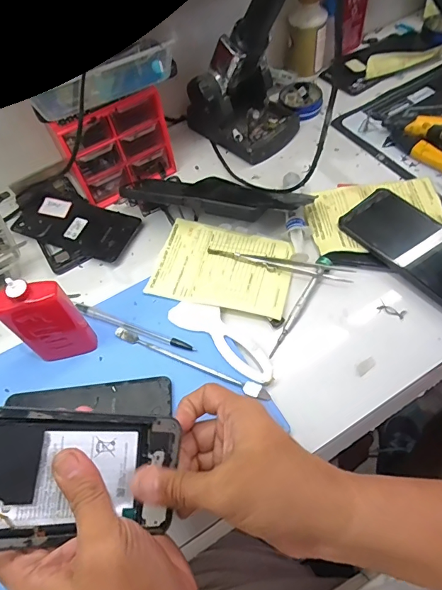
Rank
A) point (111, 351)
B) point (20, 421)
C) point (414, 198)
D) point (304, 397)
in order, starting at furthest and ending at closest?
1. point (414, 198)
2. point (111, 351)
3. point (304, 397)
4. point (20, 421)

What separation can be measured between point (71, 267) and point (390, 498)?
1.319 feet

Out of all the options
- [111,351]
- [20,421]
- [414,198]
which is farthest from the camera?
[414,198]

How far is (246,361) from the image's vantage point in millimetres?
401

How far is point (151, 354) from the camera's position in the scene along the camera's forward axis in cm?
41.5

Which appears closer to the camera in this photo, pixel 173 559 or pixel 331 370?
pixel 173 559

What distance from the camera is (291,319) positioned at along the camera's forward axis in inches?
16.73

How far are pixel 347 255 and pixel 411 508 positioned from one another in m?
0.265

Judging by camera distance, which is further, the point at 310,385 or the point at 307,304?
the point at 307,304

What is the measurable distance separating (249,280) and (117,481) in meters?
0.244

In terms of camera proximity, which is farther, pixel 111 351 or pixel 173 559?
pixel 111 351

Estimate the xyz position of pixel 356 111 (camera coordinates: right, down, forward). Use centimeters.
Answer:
(19.9, -26.9, 61.3)

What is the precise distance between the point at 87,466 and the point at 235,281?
24.7 centimetres

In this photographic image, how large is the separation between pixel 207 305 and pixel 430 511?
26.2cm

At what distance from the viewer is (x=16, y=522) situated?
24.5cm

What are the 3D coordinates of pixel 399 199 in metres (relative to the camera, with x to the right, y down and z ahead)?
(0.204, -0.109, 0.478)

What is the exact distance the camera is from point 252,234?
500mm

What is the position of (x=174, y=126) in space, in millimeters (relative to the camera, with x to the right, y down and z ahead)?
(-70, -255, 631)

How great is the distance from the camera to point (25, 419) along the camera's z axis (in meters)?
0.251

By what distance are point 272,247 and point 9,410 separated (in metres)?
0.319

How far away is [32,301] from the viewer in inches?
13.67

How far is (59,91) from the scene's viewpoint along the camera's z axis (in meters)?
0.439

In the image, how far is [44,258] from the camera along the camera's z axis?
0.505 metres
